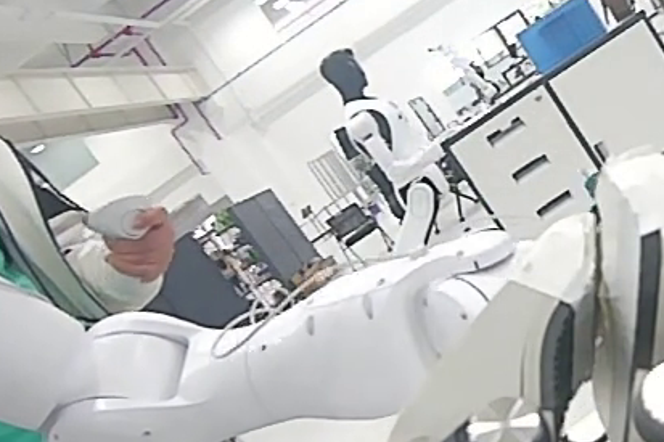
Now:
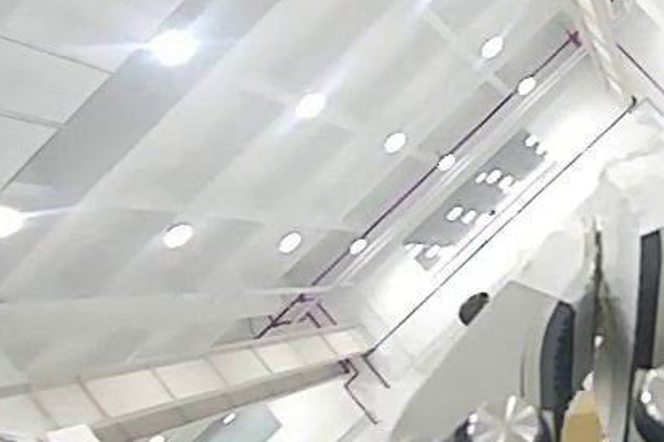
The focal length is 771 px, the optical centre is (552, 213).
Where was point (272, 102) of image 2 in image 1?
out of view
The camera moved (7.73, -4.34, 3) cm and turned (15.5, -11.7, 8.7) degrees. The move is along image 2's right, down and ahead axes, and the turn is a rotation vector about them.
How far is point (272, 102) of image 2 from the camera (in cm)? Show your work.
Same point in image 1: out of view, so can't triangulate
Depth ≈ 518.8 cm
